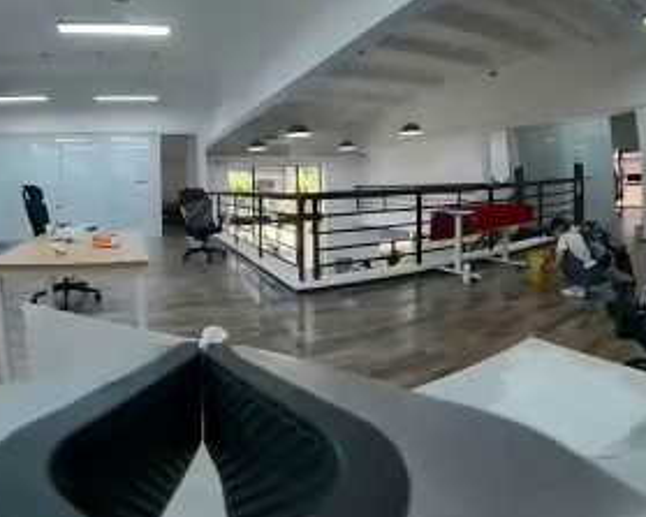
Operator: Find the real distance, not the image one, between point (x=269, y=73) and point (x=59, y=263).
Robot: About 3.30 m.
Operator: Is point (x=269, y=73) at a shallower depth than point (x=116, y=119)? Reply YES or NO.
Robot: YES.
Operator: Where along the depth axis is point (x=89, y=193), counting from the camera?
Robot: About 4.87 m.
Operator: camera to point (x=77, y=200) distance pls
Robot: About 4.82 m.
Operator: What distance is point (x=59, y=263) from the camera at?
Robot: About 1.35 m.
Operator: Report the point-to-point distance between point (x=320, y=330) and point (x=116, y=119).
Robot: About 4.85 m.
Operator: Measure how far point (x=89, y=193) and point (x=77, y=200) are from each other.
Robot: About 0.24 m.
